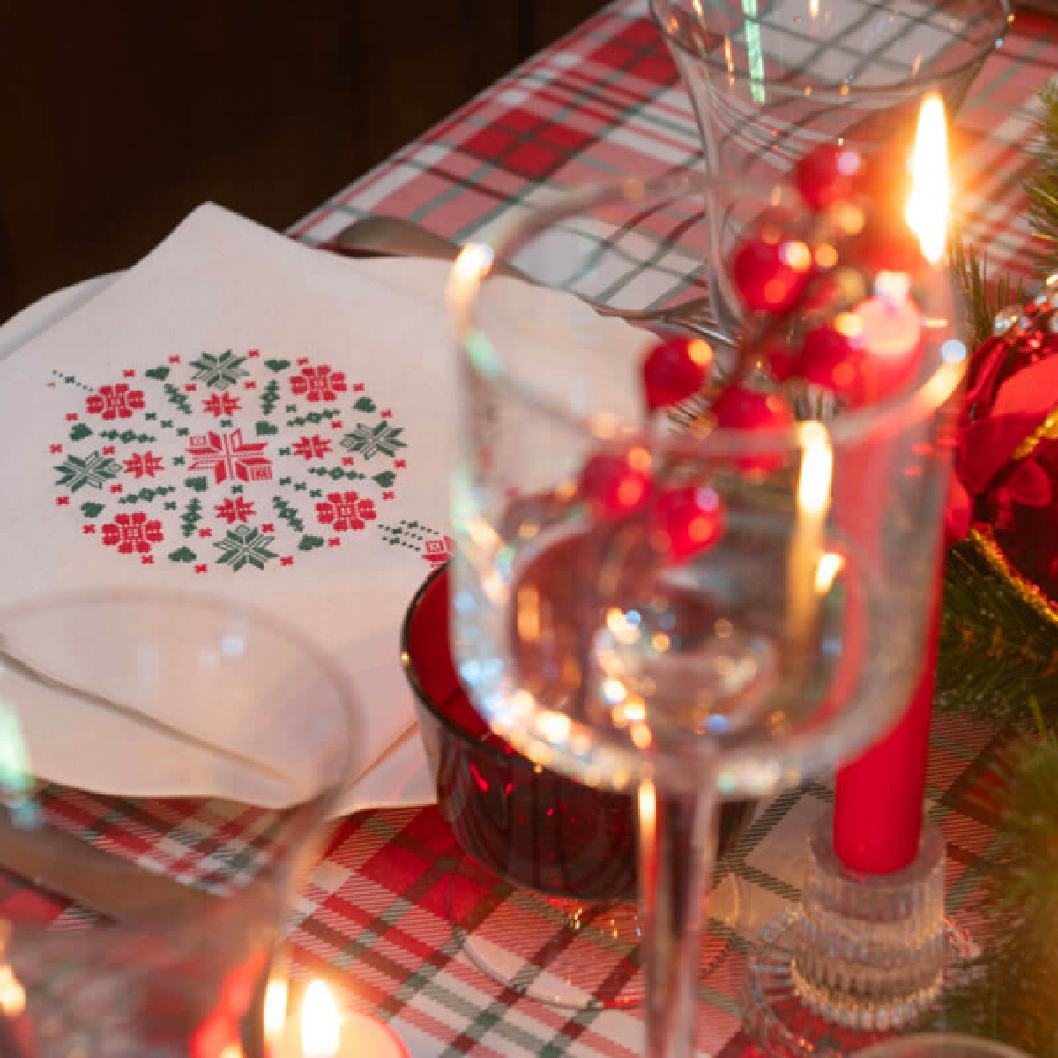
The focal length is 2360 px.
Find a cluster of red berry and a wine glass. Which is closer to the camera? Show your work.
Cluster of red berry: pixel (783, 341), depth ≈ 44.1 cm
Wine glass: pixel (676, 551), depth ≈ 39.7 cm
Compare the depths: 39.7 < 44.1
Closer: wine glass
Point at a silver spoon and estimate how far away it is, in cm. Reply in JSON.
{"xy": [447, 249], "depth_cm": 82.2}
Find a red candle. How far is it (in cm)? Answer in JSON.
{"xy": [887, 783], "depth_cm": 51.0}
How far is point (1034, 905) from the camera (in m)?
0.51
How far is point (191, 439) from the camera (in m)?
0.73
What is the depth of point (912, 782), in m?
0.51
